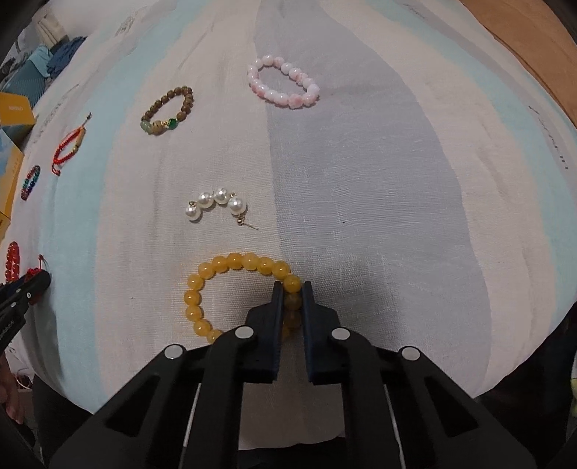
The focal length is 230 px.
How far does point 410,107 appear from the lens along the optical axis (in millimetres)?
168

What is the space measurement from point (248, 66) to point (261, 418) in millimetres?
292

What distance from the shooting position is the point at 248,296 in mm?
124

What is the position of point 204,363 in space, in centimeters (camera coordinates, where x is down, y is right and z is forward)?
(4.6, -3.0, 6.7)

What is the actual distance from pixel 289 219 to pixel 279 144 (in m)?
0.059

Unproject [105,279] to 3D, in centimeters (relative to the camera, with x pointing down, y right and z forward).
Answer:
(3.4, -13.8, 12.8)

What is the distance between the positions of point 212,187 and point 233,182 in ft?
0.050

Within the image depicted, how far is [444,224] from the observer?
0.134m

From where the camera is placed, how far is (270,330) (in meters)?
0.083

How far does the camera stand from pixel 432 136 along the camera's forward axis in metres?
0.157

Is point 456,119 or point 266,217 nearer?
point 266,217

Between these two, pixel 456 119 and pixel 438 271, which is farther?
pixel 456 119

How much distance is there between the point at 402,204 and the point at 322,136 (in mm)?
76

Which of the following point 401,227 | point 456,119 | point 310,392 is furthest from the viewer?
point 456,119

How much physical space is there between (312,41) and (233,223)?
0.865 feet

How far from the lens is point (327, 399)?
104 mm

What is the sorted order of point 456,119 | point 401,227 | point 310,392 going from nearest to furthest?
1. point 310,392
2. point 401,227
3. point 456,119

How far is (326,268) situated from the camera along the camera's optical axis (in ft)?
0.420

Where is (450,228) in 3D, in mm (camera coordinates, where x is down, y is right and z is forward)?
(-4, 115, 132)

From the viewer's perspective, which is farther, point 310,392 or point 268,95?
point 268,95

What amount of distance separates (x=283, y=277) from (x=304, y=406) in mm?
79

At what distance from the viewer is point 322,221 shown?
13.7 centimetres

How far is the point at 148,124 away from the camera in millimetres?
161
